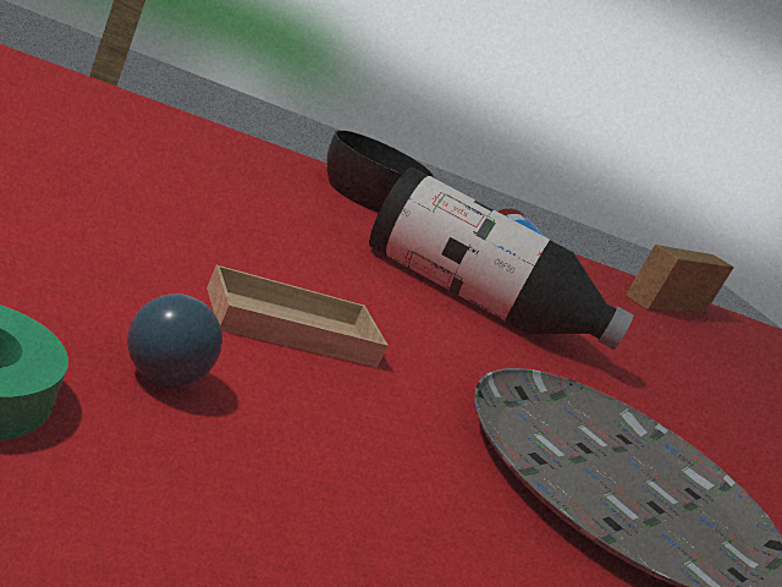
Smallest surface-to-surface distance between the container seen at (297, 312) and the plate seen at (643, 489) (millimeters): 55 millimeters
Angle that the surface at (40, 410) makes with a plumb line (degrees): 1 degree
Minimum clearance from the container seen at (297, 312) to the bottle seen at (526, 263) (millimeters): 130 millimeters
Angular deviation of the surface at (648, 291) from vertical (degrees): 0 degrees
